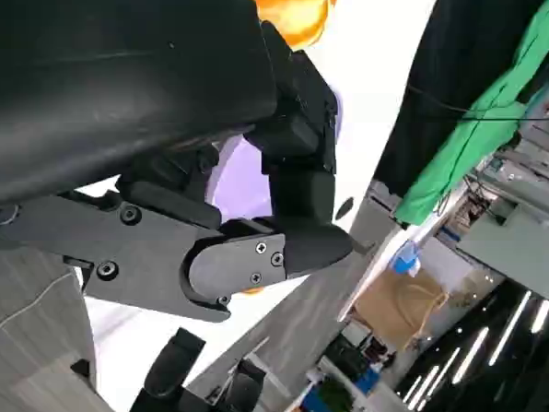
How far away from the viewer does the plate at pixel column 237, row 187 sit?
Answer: The camera is 0.372 m from the plate at pixel column 237, row 187.
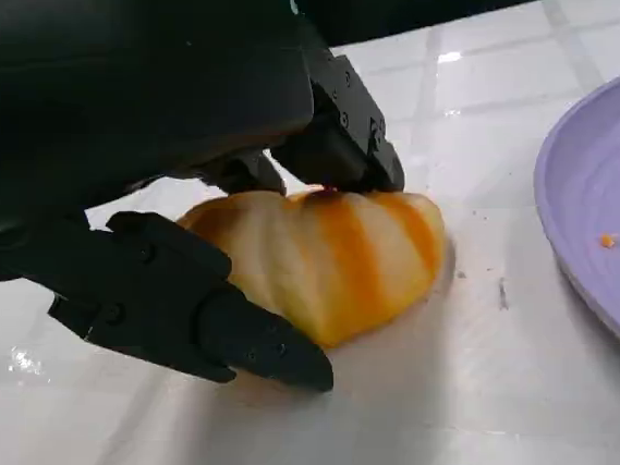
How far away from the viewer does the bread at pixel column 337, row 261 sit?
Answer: The camera is 0.129 m from the bread at pixel column 337, row 261.
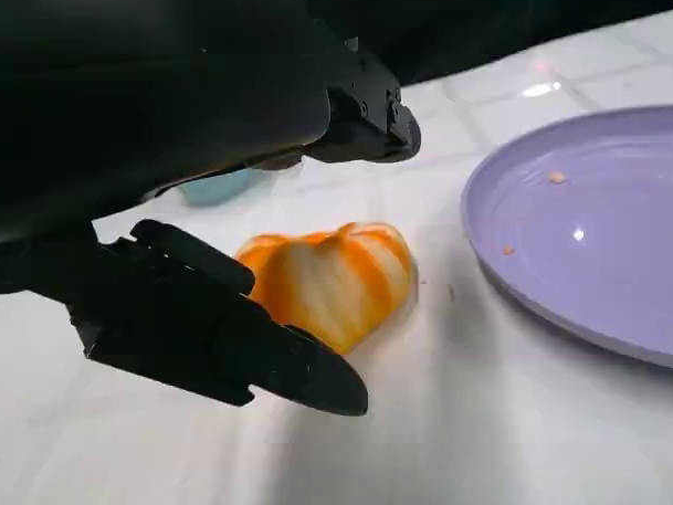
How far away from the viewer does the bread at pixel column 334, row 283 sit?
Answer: The camera is 0.188 m from the bread at pixel column 334, row 283.
